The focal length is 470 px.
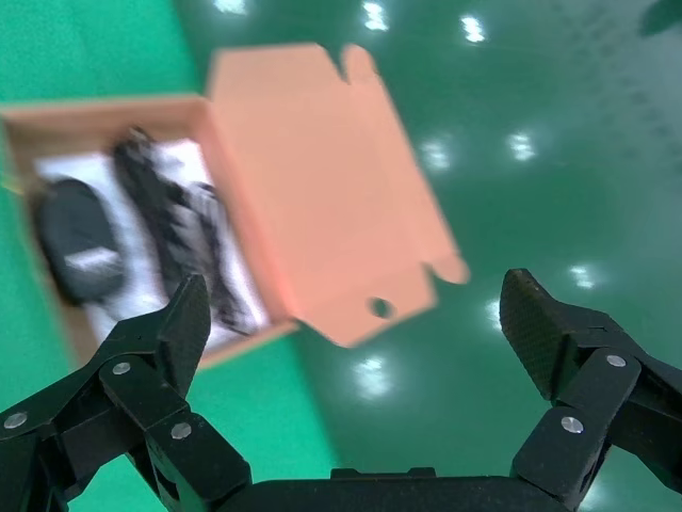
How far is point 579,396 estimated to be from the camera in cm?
8.8

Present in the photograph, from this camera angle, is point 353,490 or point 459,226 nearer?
point 353,490

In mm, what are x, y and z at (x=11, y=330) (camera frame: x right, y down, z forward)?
(-259, 58, 353)

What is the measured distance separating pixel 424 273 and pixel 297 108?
0.274 metres

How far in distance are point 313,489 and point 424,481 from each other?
0.016 m

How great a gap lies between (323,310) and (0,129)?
34.9 cm

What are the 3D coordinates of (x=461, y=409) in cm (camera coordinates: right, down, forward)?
(14.9, 18.9, 57.6)

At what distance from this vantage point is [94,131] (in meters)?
0.446

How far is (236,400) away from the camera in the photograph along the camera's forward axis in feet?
1.410

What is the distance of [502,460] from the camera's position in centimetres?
58.3

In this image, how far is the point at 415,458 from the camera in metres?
0.513

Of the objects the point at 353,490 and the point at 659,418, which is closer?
the point at 353,490

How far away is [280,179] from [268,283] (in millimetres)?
134

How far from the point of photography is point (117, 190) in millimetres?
437

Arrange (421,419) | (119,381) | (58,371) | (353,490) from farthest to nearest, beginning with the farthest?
(421,419) → (58,371) → (119,381) → (353,490)

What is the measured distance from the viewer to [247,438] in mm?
423

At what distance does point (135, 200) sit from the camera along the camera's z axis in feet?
1.454

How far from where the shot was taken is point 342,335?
0.519 meters

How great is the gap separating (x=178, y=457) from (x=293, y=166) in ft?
1.681

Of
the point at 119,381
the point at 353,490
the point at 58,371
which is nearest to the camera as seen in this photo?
the point at 353,490

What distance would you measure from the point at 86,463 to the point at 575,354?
10.9cm

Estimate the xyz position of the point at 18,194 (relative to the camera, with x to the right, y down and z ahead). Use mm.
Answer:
(-281, -53, 393)

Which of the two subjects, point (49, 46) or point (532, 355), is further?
point (49, 46)
